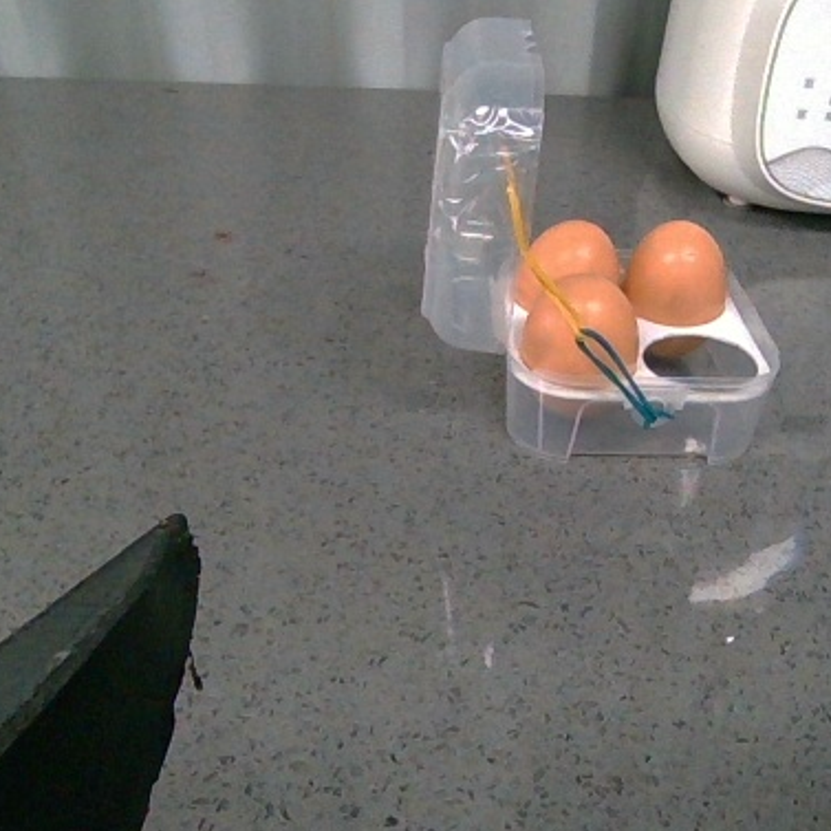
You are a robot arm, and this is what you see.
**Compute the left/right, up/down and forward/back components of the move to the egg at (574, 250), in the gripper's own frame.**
2.9 cm to the right, 6.2 cm down, 23.8 cm forward

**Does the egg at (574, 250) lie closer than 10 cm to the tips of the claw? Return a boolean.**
false

